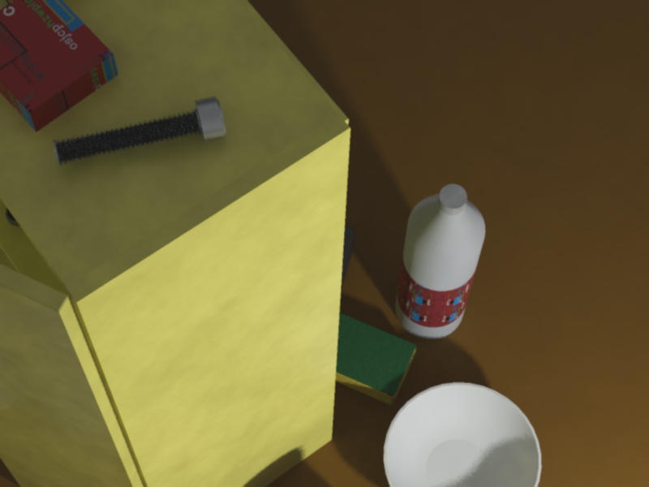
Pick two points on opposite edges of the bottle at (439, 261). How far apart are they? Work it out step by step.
Physical span ≈ 8.6 cm
Endpoints: (402, 255), (476, 267)
Span in pixels = √((476 − 402)² + (267 − 255)²) = 75 px
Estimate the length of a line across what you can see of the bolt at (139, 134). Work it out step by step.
Physical span ≈ 12.0 cm
Endpoints: (55, 154), (223, 115)
Span in pixels = √((223 − 55)² + (154 − 115)²) = 172 px
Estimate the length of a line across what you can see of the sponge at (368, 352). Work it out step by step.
Physical span ≈ 7.9 cm
Endpoints: (354, 388), (378, 329)
Span in pixels = √((378 − 354)² + (388 − 329)²) = 64 px
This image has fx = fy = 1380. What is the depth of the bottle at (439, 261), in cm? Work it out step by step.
Depth = focal length × physical span ÷ span in pixels = 1380 × 8.6 ÷ 75 = 158.2 cm
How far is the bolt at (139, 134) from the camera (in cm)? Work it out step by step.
Depth = focal length × physical span ÷ span in pixels = 1380 × 12.0 ÷ 172 = 96.3 cm
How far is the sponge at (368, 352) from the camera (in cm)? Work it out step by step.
Depth = focal length × physical span ÷ span in pixels = 1380 × 7.9 ÷ 64 = 170.3 cm
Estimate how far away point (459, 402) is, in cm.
167.7
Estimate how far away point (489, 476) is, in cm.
166.7
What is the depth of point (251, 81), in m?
1.015
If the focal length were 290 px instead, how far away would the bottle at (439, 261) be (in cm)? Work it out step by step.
Depth = focal length × physical span ÷ span in pixels = 290 × 8.6 ÷ 75 = 33.3 cm
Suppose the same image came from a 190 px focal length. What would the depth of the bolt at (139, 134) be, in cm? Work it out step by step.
Depth = focal length × physical span ÷ span in pixels = 190 × 12.0 ÷ 172 = 13.3 cm
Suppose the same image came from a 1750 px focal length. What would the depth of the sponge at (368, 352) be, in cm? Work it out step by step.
Depth = focal length × physical span ÷ span in pixels = 1750 × 7.9 ÷ 64 = 216.0 cm
